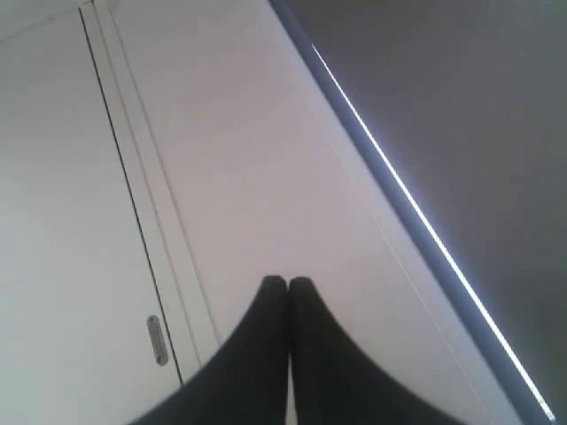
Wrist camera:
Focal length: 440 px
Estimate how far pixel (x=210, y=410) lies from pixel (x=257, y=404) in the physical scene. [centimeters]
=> roughly 0.7 cm
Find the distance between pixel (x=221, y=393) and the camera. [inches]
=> roughly 2.6 in
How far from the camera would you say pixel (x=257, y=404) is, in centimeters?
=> roughly 6.5 cm
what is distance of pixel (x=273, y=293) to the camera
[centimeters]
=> roughly 10.5 cm
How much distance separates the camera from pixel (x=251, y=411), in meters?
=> roughly 0.063 m
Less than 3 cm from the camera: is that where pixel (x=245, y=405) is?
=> no
